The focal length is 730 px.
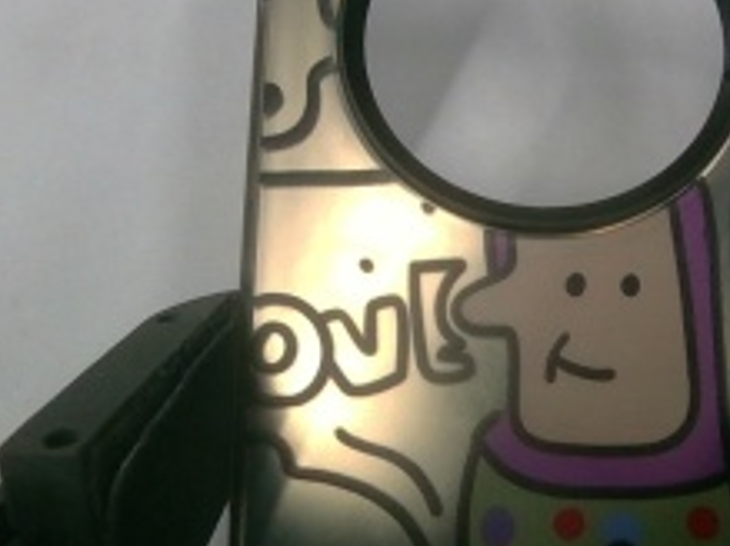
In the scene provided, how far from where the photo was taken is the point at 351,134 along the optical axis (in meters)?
0.088

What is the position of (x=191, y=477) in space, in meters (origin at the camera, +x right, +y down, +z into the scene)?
(-0.017, 0.020, 0.075)

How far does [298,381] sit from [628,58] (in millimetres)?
92

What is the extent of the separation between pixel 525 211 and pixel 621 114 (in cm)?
5.7

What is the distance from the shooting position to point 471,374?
81 mm

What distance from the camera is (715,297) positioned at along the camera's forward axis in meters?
0.079

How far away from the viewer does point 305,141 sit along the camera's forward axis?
3.50 inches

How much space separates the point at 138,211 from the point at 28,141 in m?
0.024

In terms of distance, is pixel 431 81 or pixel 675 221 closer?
pixel 675 221

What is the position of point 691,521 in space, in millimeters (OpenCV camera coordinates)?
(35, 27, 73)

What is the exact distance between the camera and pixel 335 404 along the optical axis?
0.267ft

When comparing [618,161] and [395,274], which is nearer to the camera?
[395,274]

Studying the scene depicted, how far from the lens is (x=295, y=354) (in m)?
0.084

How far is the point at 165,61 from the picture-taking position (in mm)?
139

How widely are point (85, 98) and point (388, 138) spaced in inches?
2.88

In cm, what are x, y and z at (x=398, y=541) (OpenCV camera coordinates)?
(0.4, 2.9, 7.7)

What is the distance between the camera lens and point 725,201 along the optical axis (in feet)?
0.269

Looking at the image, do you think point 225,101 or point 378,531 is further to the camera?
point 225,101

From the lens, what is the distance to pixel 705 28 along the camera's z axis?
0.133m

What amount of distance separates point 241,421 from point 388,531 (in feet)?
0.066
